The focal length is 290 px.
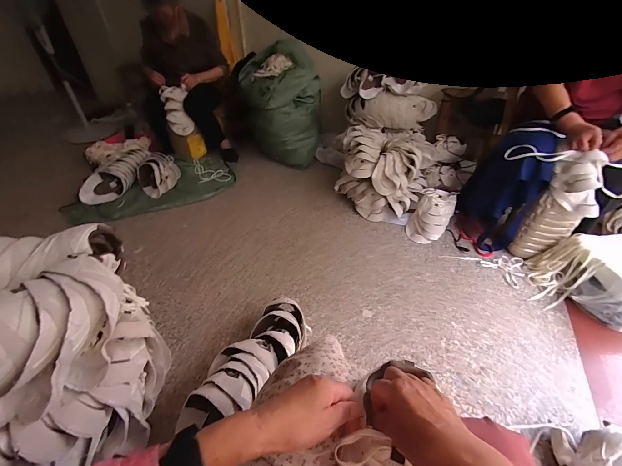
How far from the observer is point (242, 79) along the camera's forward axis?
5.425 feet

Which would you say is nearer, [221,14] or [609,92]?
[609,92]

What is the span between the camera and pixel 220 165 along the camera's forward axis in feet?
5.61

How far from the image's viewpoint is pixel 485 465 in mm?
220

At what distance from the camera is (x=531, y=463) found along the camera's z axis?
34.5 cm

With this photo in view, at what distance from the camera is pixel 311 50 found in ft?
5.60

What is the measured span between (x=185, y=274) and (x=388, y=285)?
0.77 meters

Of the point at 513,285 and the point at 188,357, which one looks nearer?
the point at 188,357

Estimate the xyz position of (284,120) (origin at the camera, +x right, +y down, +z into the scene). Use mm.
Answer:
(-141, -607, 1567)

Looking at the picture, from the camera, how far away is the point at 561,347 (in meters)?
0.90

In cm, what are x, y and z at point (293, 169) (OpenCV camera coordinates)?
(-10.9, -38.7, 175.7)

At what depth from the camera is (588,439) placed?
646 mm

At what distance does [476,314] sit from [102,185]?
1689mm

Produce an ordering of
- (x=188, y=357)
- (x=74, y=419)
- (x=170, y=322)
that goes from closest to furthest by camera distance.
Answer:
(x=74, y=419) < (x=188, y=357) < (x=170, y=322)

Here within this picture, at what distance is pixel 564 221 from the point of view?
3.441 feet

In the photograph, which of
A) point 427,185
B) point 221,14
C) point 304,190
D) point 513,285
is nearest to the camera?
point 513,285

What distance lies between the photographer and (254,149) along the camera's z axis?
1.88 m

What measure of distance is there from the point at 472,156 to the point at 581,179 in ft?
2.44

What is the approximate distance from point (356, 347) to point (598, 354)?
746 mm

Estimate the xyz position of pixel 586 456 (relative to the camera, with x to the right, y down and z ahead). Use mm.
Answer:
(591, 479, 622)

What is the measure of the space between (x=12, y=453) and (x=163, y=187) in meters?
1.25

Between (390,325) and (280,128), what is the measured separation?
3.831 feet

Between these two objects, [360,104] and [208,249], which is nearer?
[208,249]
